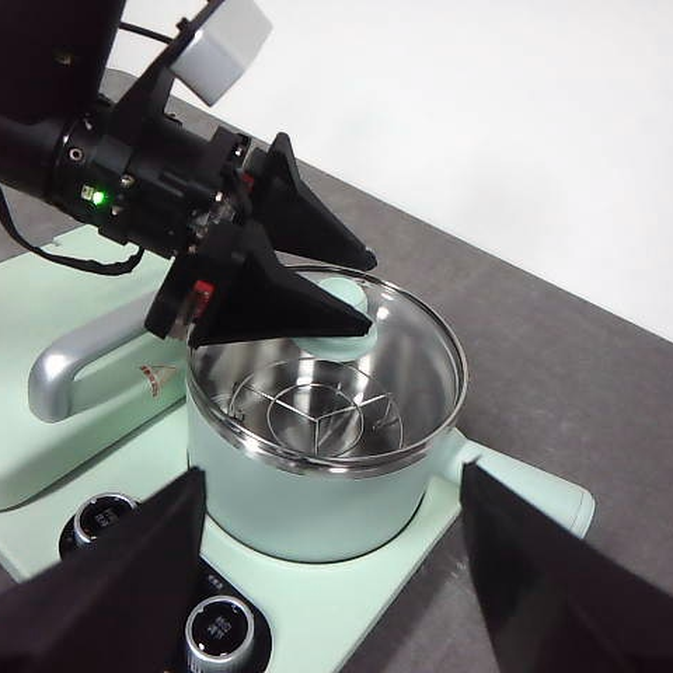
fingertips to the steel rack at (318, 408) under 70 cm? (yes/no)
yes
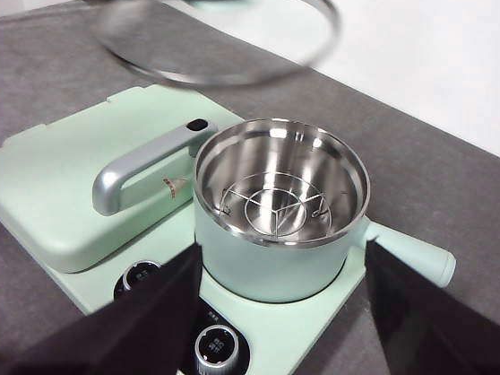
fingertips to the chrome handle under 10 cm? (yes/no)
no
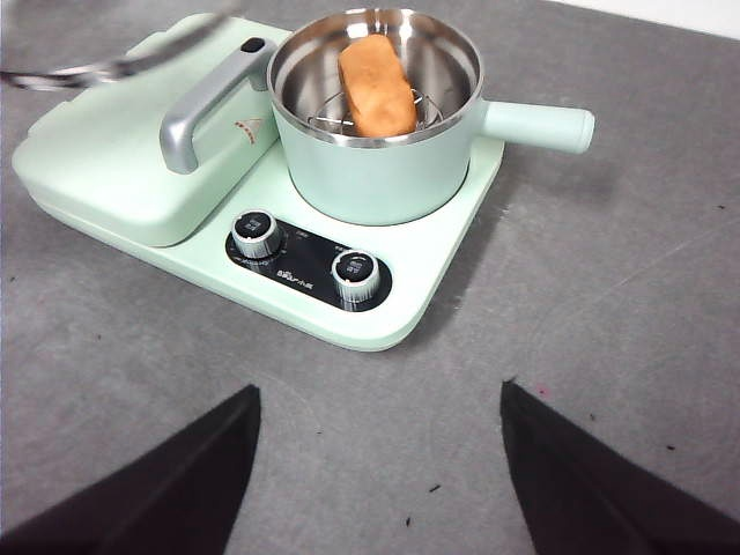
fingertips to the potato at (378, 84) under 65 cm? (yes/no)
yes
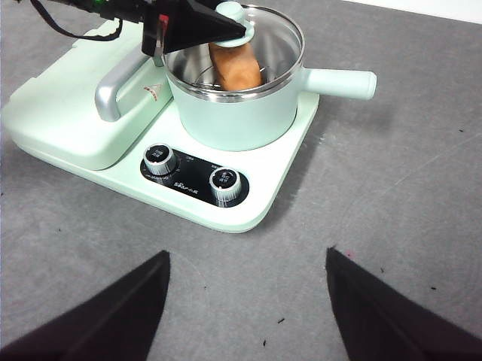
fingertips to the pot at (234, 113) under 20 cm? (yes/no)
no
